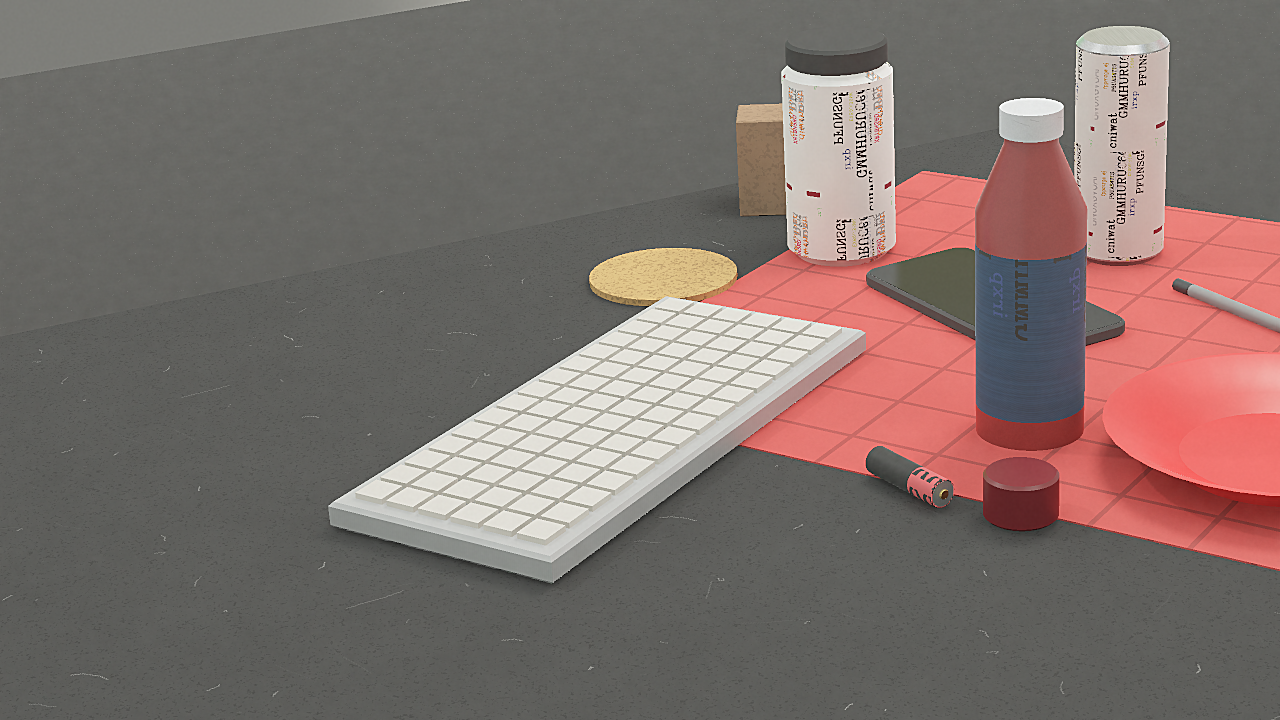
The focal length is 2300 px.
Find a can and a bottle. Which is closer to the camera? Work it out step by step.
Can: pixel (1122, 141), depth ≈ 132.9 cm
Bottle: pixel (1030, 286), depth ≈ 110.0 cm
Depths: 110.0 < 132.9
Answer: bottle
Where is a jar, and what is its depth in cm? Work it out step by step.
Position in the image: (839, 145)
Edges: (835, 26), (841, 265)
Size in the image = √((841 − 835)² + (265 − 26)²) = 239 px
Actual size ≈ 14.3 cm
Depth = focal length × actual size ÷ size in the image = 2300 × 14.3 ÷ 239 = 137.6 cm
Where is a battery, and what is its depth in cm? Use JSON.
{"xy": [910, 476], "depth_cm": 108.8}
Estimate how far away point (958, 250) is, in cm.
138.0
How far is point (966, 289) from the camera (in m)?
1.319
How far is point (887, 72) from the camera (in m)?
1.357
